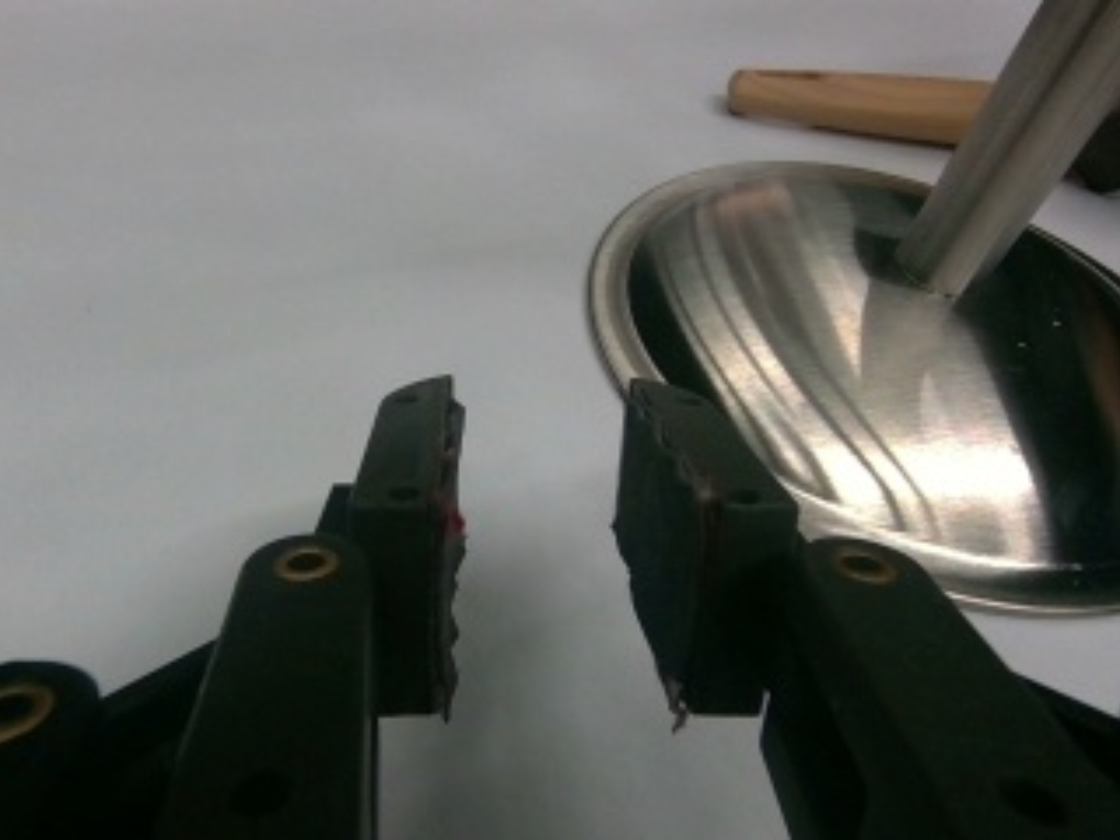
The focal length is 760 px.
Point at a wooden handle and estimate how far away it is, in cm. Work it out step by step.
Position in the image: (918, 110)
Opposite edges: (854, 132), (860, 76)
Apparent size = √((860 − 854)² + (132 − 76)²) = 56 px
True size ≈ 1.6 cm
Distance from the camera = focal length × true size ÷ apparent size = 760 × 1.6 ÷ 56 = 21.7 cm
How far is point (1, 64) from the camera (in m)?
0.246
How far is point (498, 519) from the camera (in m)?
0.142
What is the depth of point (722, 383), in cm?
16.3
